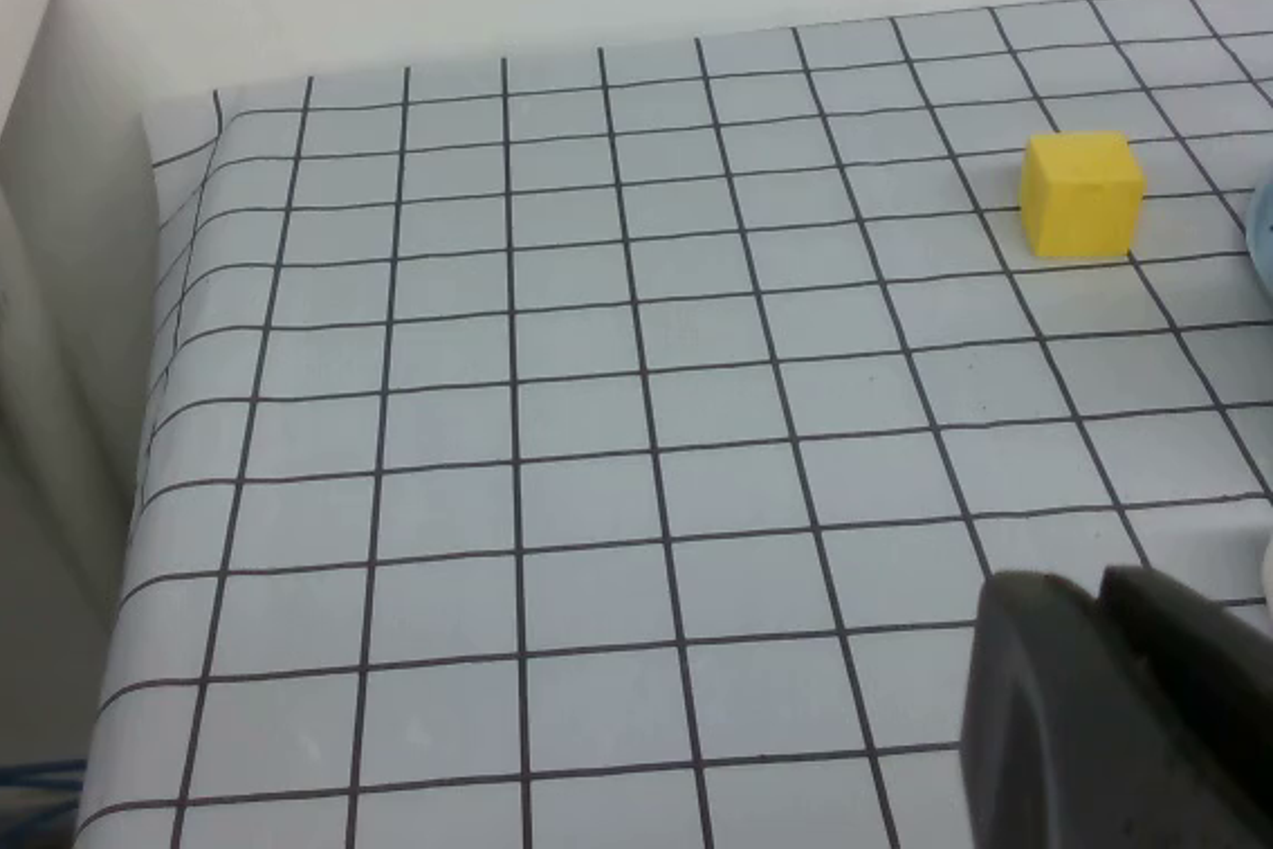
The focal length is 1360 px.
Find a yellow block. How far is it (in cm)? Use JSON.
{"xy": [1081, 192], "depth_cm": 53.4}
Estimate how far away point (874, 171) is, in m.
0.612
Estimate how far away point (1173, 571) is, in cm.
43.6
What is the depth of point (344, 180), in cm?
62.9
